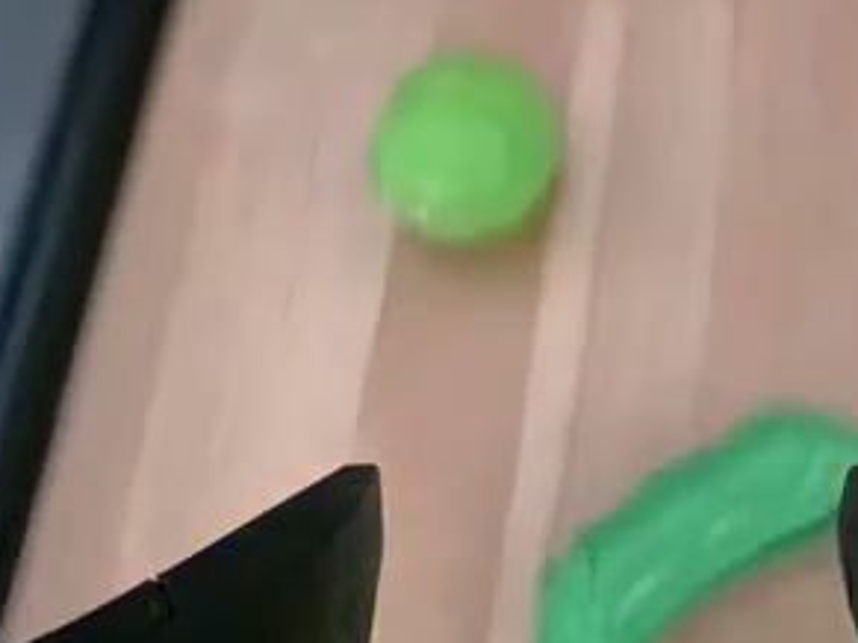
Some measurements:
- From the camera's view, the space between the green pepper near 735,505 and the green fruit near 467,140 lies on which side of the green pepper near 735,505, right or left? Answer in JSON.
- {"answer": "left"}
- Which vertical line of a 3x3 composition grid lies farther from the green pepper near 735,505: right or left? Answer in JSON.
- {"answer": "left"}
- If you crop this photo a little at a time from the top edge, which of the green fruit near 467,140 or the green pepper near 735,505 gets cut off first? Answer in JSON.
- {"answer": "the green fruit"}
